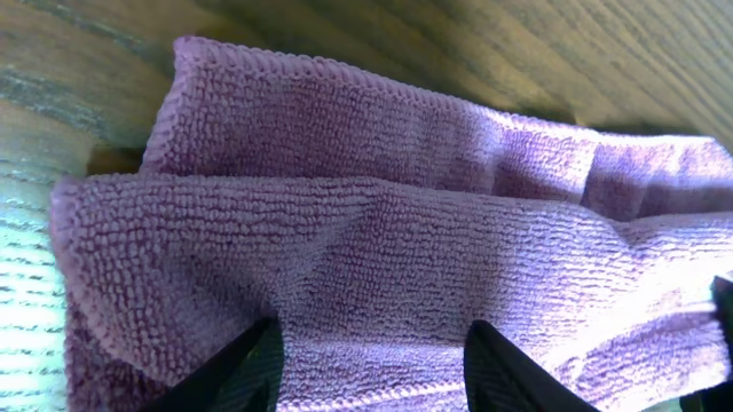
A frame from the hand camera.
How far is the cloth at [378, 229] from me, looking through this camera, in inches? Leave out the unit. 3.7
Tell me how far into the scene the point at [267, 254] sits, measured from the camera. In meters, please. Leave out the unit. 0.080
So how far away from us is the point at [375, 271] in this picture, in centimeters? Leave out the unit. 9.4
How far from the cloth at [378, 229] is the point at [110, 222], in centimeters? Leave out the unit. 5.6
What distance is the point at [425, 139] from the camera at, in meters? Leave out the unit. 0.103
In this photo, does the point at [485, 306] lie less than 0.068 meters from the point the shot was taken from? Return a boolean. false
